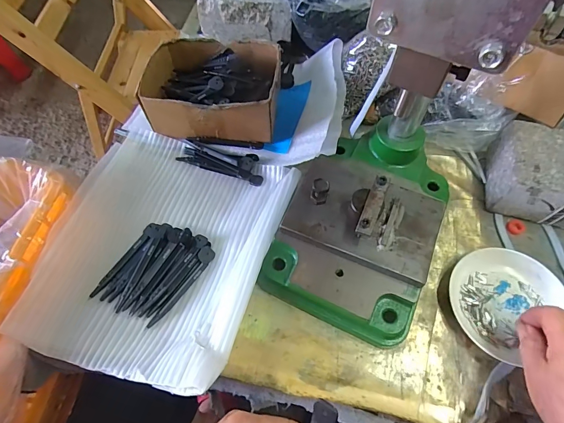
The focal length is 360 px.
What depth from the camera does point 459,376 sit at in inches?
13.51

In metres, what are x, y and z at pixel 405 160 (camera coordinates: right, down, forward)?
(0.146, -0.060, 0.428)

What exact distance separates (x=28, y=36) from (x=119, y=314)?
0.60 m

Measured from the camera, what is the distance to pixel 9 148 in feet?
2.03

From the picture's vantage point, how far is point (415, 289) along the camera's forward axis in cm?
34.4

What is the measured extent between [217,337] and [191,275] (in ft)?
0.26

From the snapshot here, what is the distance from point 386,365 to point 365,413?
0.05 metres

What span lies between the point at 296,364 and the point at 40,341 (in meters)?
0.24

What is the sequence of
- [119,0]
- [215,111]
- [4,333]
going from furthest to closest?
[119,0]
[215,111]
[4,333]

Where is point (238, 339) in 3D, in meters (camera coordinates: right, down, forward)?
(-0.042, 0.124, 0.351)

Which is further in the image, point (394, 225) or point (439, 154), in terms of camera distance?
point (439, 154)

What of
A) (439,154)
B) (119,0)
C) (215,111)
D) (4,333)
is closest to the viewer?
(4,333)

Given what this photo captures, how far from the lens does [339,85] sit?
454 mm

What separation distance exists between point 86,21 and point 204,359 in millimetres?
1364

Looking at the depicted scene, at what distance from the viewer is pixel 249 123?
0.44 meters

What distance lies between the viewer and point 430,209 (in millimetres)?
378

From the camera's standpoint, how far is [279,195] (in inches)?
16.42

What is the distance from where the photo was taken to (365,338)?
1.136ft

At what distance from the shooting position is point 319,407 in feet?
0.78

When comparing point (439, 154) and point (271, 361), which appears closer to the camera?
point (271, 361)

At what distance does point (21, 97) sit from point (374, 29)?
1336mm

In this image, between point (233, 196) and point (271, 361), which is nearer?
point (271, 361)

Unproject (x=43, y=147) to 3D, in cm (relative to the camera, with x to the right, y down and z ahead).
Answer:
(-72.9, -19.7, 110.2)
